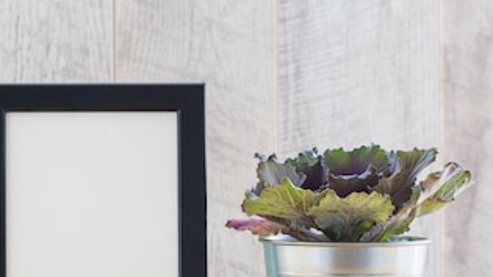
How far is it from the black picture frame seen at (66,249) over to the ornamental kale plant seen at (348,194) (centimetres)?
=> I get 20.8 cm.
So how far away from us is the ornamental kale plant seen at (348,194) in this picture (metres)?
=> Around 1.020 m.
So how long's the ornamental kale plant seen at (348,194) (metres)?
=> I'd put the ornamental kale plant seen at (348,194) at 0.167 m.
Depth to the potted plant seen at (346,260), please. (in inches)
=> Roughly 39.7 in from the viewpoint.
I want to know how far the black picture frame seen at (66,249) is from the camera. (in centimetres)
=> 107.8 cm.
